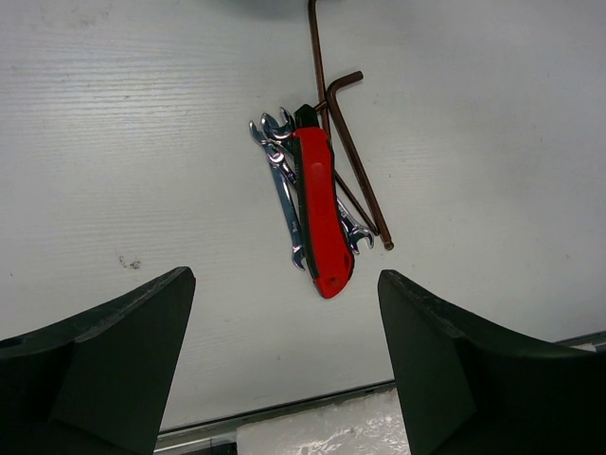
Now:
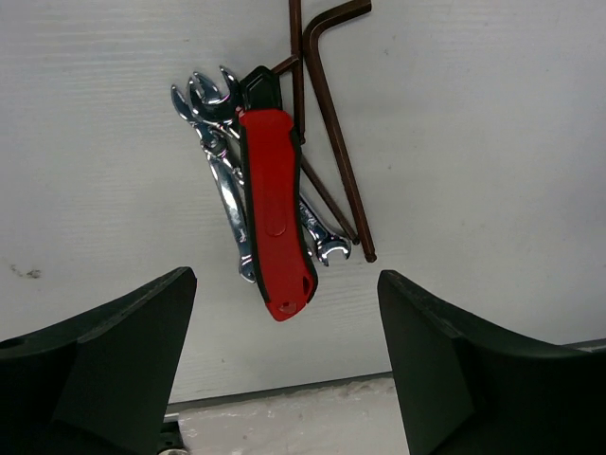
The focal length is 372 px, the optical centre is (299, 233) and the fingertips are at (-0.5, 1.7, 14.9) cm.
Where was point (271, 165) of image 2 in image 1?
[317, 161]
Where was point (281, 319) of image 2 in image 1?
[330, 296]
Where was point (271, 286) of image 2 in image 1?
[320, 261]
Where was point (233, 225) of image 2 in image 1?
[287, 219]
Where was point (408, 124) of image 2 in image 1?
[396, 146]
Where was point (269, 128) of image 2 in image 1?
[314, 137]
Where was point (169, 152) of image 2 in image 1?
[245, 165]
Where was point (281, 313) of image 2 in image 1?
[329, 288]
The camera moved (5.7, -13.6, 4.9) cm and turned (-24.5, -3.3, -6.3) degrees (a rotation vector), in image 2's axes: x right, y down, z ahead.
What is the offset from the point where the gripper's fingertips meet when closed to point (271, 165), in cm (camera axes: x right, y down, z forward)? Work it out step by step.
In image 1: (317, 161)
Lens distortion: small
With the camera's turn undone = (317, 161) rotated by (24.5, 3.3, 6.3) degrees = (364, -28)
Shift in y = -28 - 165 = -193 px
Pixels from centre = -28 - 233 = -261 px
Depth = (focal length × move down - pixels from centre × move ahead) / shift = (372 × (-13.6) - (-261) × 4.9) / (-193) = (-5059.2 - (-1278.9)) / (-193) = -3780.3 / (-193) = 19.6 cm
Right of the camera = (x - centre x) × depth / focal length = (271 - 299) × 19.6 / 372 = -1.5 cm
Down from the camera = (y - centre y) × depth / focal length = (165 - 233) × 19.6 / 372 = -3.6 cm
From the fingertips = (right, down, depth) - fingertips = (-1.5, -3.6, 19.6) - (-0.5, 1.7, 14.9) = (-1.0, -5.3, 4.7) cm
If I closed now, would that point be between the fingertips? no
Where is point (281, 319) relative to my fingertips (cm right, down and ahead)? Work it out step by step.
In image 1: (330, 296)
Lens distortion: small
With the camera's turn undone = (330, 296) rotated by (24.5, 3.3, 6.3) degrees = (354, 139)
Shift in y = 139 - 319 = -180 px
Pixels from centre = 139 - 233 = -94 px
Depth = (focal length × move down - pixels from centre × move ahead) / shift = (372 × (-13.6) - (-94) × 4.9) / (-180) = (-5059.2 - (-460.6)) / (-180) = -4598.6 / (-180) = 25.5 cm
Right of the camera = (x - centre x) × depth / focal length = (281 - 299) × 25.5 / 372 = -1.2 cm
Down from the camera = (y - centre y) × depth / focal length = (319 - 233) × 25.5 / 372 = 5.9 cm
From the fingertips = (right, down, depth) - fingertips = (-1.2, 5.9, 25.5) - (-0.5, 1.7, 14.9) = (-0.7, 4.2, 10.6) cm
If I closed now, would that point be between the fingertips? no
